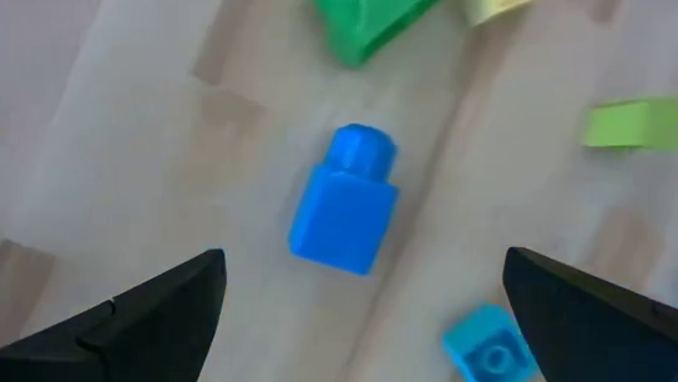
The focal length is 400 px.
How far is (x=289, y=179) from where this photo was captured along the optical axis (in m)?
0.19

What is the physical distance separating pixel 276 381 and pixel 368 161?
117 mm

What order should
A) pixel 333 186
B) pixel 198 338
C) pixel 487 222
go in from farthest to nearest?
pixel 487 222 > pixel 333 186 > pixel 198 338

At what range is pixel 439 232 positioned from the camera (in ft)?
0.66

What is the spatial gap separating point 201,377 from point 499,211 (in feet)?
0.55

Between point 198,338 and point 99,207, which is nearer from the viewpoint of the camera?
point 198,338

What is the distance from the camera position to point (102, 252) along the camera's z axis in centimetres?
17.5

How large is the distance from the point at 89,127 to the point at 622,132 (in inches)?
9.45

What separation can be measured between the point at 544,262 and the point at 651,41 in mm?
190

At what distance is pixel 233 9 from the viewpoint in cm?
17.4

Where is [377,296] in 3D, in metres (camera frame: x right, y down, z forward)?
(0.019, 0.052, 0.199)

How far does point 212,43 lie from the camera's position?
0.17 m

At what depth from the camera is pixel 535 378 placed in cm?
22.0

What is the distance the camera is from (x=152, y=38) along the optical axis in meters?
0.17

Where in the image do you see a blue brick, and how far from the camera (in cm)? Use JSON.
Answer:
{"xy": [345, 215], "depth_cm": 15.9}

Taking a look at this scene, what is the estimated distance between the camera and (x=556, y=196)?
0.21 m

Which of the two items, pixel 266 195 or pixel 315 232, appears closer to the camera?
pixel 315 232

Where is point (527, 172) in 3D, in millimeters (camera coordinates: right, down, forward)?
(96, -9, 207)
